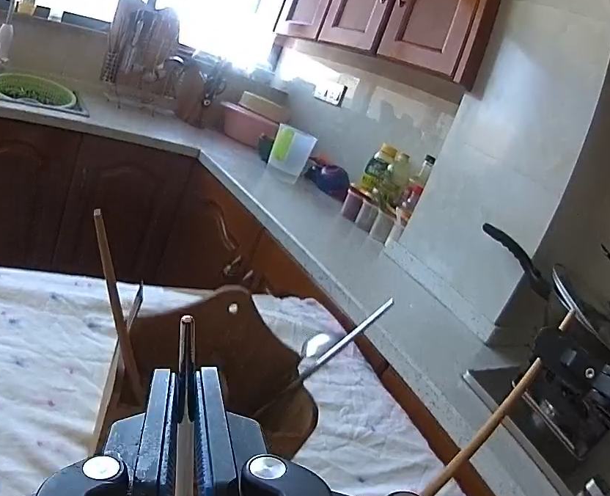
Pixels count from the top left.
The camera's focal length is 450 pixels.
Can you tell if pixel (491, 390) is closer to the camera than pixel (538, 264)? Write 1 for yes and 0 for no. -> 1
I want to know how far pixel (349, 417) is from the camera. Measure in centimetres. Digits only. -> 55.4
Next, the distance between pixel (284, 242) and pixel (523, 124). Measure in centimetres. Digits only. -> 59.5
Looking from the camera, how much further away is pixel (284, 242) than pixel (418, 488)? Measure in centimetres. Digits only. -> 45.8
